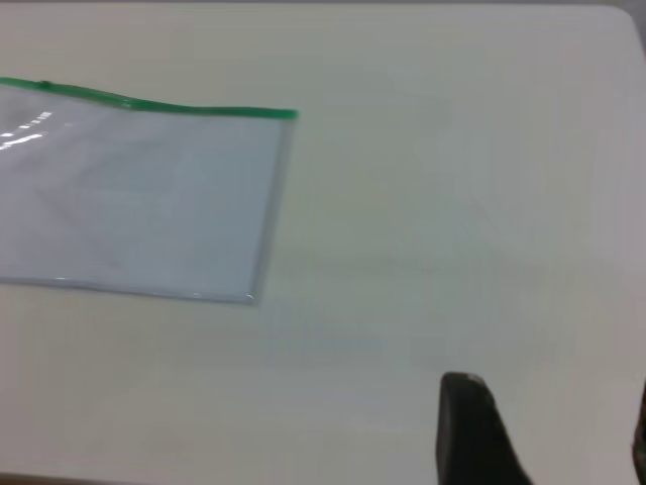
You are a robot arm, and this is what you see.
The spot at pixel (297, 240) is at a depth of 21.1 inches.
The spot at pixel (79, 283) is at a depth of 20.5 inches.
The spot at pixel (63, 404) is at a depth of 18.1 inches.
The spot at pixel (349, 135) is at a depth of 23.7 inches.
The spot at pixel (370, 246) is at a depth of 20.8 inches.
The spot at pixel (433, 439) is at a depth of 17.2 inches.
